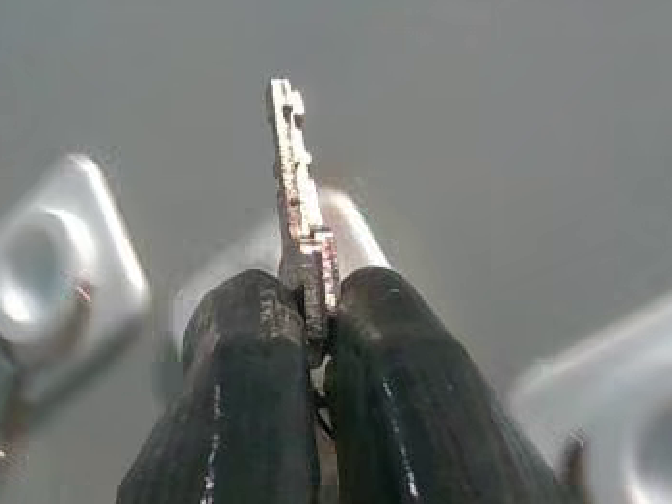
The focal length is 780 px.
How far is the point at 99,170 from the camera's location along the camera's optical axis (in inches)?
6.40

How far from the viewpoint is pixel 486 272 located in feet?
0.385

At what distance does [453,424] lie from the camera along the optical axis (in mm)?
67

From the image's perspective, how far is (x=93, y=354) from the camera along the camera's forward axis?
0.501ft

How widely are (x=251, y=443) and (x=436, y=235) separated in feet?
0.216

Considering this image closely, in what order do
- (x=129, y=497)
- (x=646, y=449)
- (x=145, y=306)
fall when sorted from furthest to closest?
(x=145, y=306) > (x=646, y=449) > (x=129, y=497)

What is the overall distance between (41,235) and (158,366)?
0.132 ft

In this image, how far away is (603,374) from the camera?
0.340ft

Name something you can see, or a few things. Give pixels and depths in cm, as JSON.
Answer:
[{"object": "key", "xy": [297, 193], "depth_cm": 11.5}]

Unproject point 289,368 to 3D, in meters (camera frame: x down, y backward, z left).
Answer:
(0.011, -0.074, 0.004)

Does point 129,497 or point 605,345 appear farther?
point 605,345

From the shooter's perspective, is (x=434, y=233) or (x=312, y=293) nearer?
(x=312, y=293)

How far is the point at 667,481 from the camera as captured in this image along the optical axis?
96 millimetres

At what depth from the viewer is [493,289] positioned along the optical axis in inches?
4.58

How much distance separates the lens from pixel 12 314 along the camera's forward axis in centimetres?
16.1

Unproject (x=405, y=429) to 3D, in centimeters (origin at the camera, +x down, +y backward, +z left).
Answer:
(1.5, -6.6, -0.6)

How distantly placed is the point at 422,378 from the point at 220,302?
0.029 metres

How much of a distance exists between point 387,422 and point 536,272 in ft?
0.176
